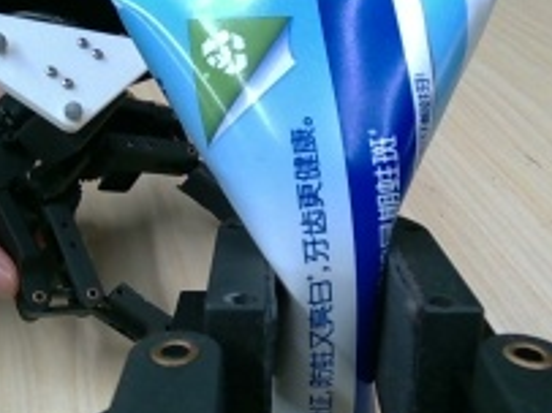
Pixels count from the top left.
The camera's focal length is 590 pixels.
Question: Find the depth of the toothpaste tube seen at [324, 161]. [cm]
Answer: ~8.0 cm

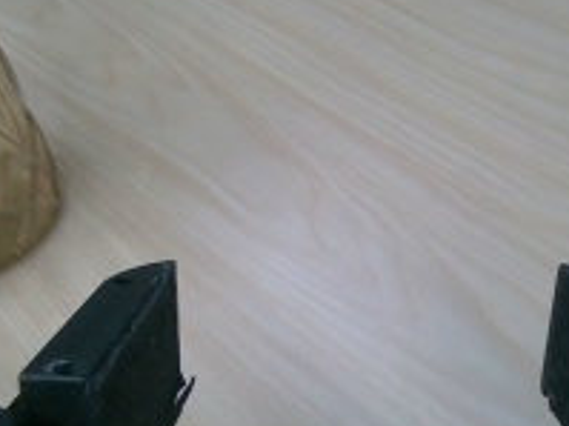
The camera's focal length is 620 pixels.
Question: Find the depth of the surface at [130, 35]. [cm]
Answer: ~32.0 cm

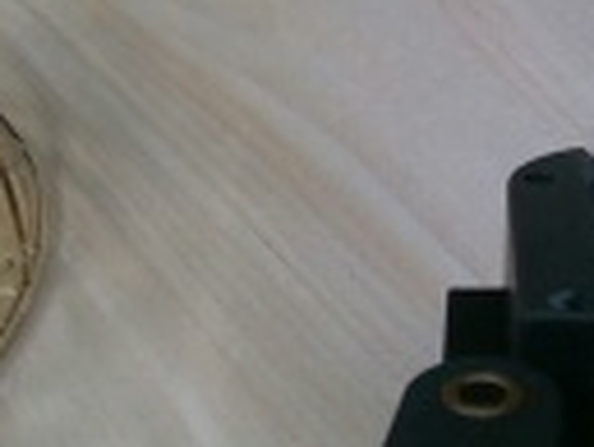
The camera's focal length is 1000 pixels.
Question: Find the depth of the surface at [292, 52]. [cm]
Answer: ~18.1 cm

